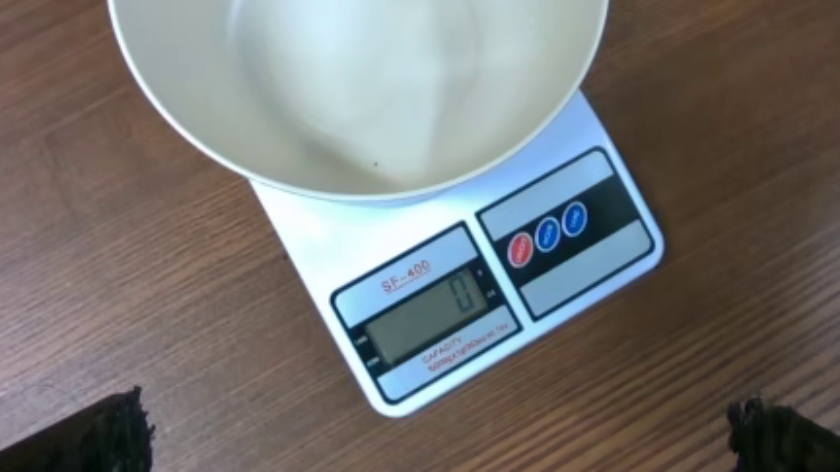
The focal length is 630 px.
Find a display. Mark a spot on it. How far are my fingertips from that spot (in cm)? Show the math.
Where the fingertips would meet: at (449, 432), depth ≈ 9.5 cm
Display: at (448, 303), depth ≈ 27.6 cm
Forward = object depth - fingertip depth = 27.6 - 9.5 = 18.1 cm
Right of the fingertips ≈ -0.2 cm
Down from the fingertips ≈ 0.8 cm
Straight-line distance = √(forward² + right² + down²) = √(18.1² + (-0.2)² + 0.8²) = 18.1 cm
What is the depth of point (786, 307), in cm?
30.8
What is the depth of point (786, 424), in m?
0.09
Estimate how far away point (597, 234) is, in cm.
28.7
